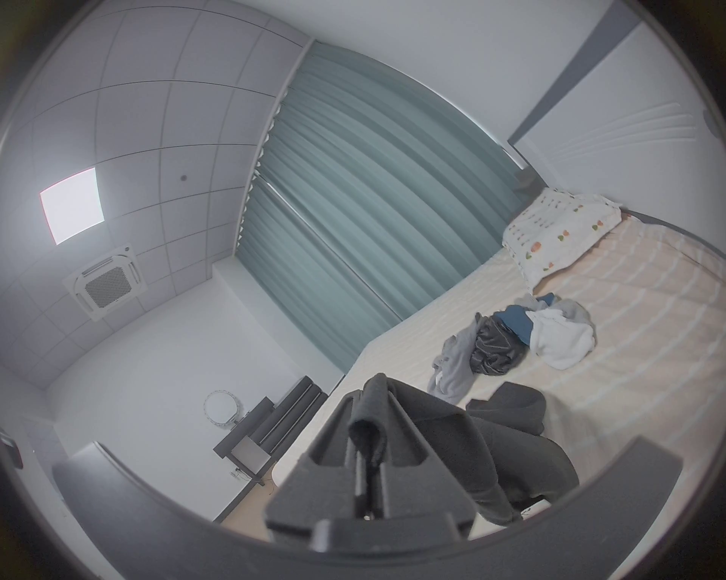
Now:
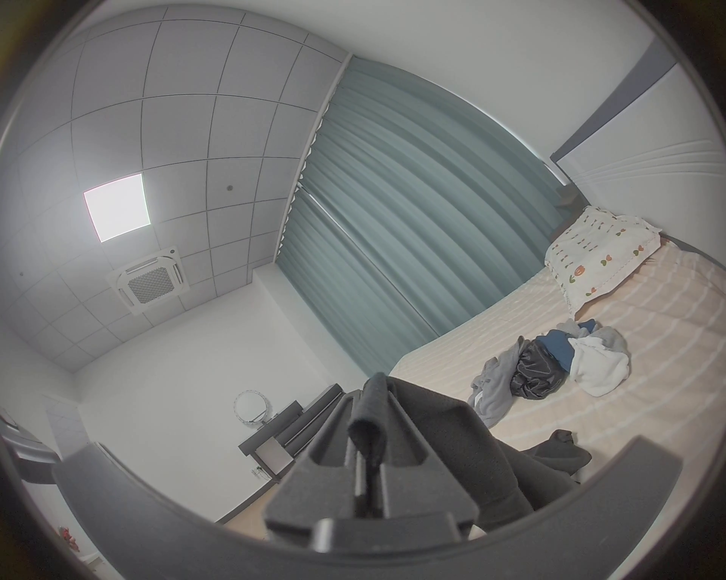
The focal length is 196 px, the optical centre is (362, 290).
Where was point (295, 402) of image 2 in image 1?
[265, 399]
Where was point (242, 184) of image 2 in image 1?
[197, 173]
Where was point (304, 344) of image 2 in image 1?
[270, 338]
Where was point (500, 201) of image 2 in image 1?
[458, 185]
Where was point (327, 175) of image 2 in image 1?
[285, 162]
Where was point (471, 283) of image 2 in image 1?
[432, 267]
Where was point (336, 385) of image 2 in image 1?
[306, 378]
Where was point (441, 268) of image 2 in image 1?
[401, 253]
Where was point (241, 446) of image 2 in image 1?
[216, 449]
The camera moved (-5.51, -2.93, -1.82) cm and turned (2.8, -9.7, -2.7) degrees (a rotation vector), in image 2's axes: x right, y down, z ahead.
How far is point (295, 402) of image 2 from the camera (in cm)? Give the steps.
Match in image 1: (265, 399)
Lens distortion: too large to triangulate
Depth by eye: about 238.2 cm
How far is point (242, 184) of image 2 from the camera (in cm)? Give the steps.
Match in image 1: (197, 173)
Lens distortion: too large to triangulate
Depth by eye: about 181.0 cm
